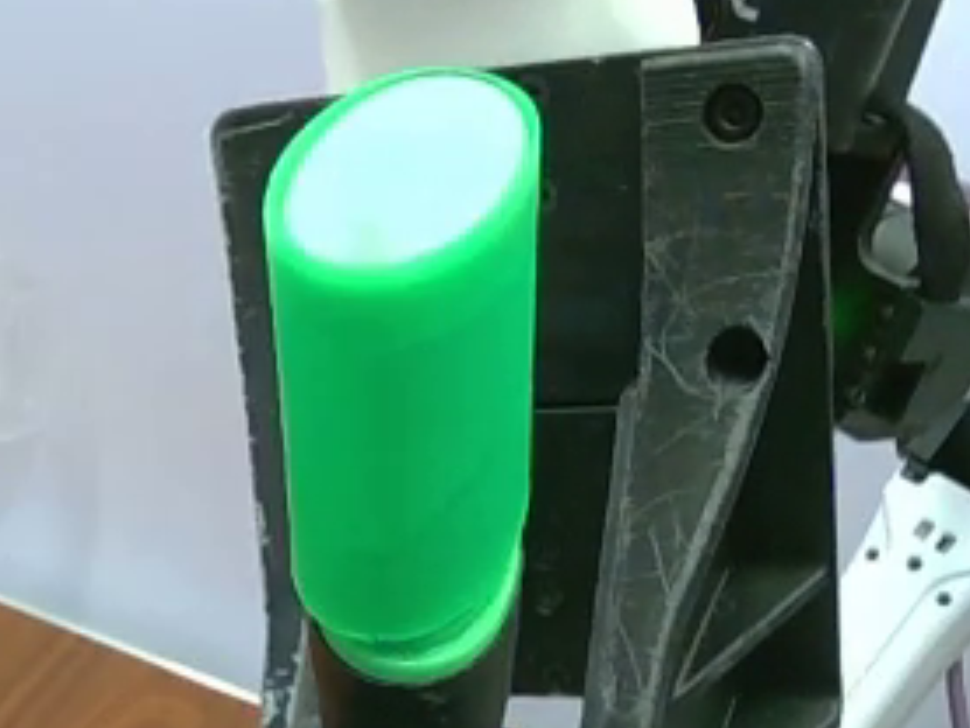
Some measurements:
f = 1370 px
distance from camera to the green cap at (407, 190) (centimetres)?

That's 7.9 cm.

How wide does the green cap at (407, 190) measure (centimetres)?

Just about 1.6 cm.

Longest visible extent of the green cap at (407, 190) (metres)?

I'd guess 0.041 m.

